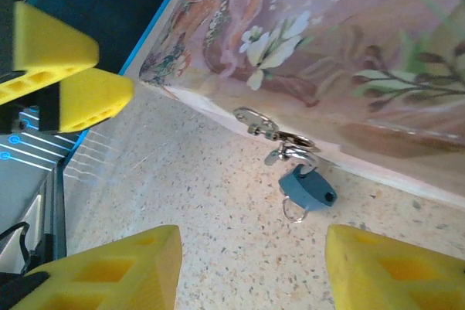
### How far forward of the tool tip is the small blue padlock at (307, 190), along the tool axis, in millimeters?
Around 51 mm to go.

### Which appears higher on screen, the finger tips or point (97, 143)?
In the image, point (97, 143) appears higher than the finger tips.

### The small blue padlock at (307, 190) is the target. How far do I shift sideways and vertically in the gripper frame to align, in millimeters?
Move 28 mm to the right and 21 mm down.

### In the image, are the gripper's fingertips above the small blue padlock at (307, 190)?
No.

